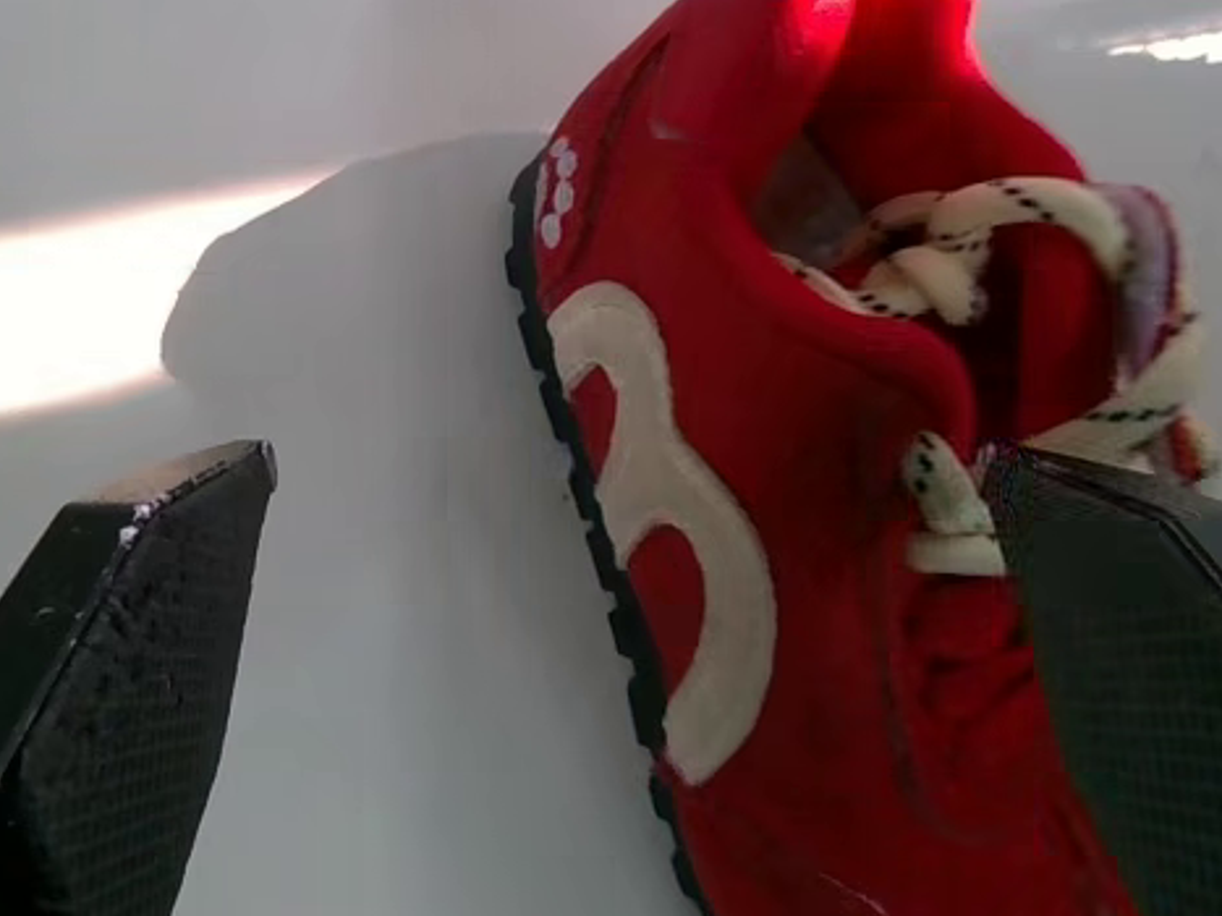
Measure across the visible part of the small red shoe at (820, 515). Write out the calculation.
True span ≈ 7.3 cm
Edges: (603, 578), (1184, 412)
Apparent span = sqrt((1184 - 603)^2 + (578 - 412)^2) = 604 px
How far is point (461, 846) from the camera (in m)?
0.133
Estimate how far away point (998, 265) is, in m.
0.119
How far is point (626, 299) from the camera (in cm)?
12.4
